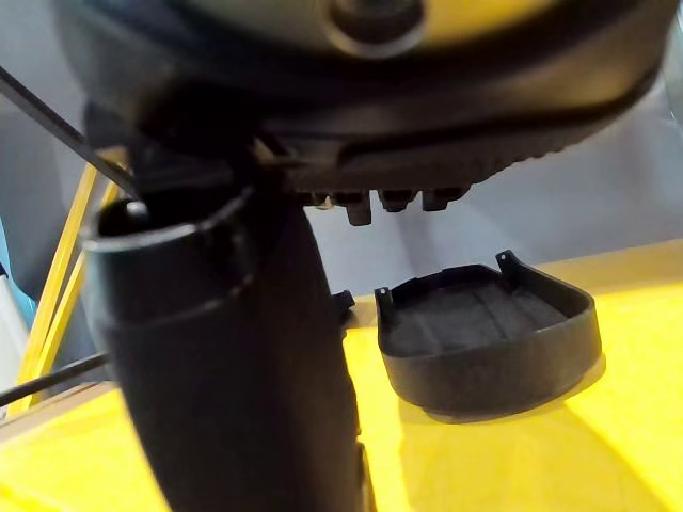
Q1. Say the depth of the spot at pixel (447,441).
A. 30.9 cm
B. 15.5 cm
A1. B

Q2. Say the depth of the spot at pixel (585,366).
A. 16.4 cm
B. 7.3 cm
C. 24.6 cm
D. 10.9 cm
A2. A

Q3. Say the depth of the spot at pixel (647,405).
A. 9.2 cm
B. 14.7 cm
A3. B

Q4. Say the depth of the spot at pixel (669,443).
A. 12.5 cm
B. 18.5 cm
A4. A

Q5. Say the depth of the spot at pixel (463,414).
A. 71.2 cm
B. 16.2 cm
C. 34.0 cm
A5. B

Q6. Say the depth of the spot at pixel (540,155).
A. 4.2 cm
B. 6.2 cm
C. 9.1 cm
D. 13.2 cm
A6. B

